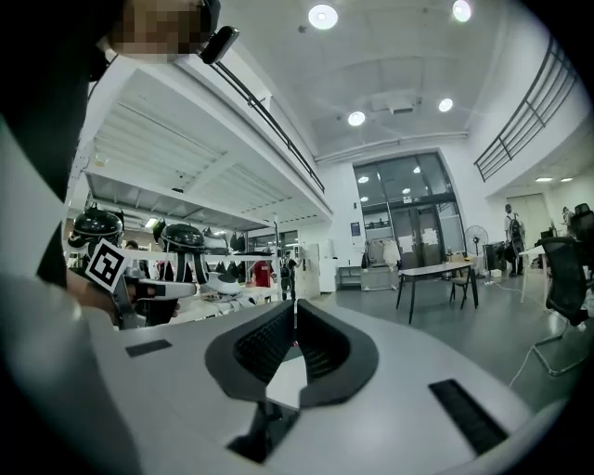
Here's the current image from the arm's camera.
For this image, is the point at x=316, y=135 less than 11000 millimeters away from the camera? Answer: yes
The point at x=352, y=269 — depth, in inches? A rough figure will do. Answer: About 163 inches.
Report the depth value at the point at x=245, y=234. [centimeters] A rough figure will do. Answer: About 208 centimeters.
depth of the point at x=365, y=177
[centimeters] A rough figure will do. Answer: Estimated at 470 centimeters.
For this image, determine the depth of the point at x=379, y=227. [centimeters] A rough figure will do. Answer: It's 428 centimeters away.
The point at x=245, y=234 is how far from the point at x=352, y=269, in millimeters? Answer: Approximately 3422 millimeters.
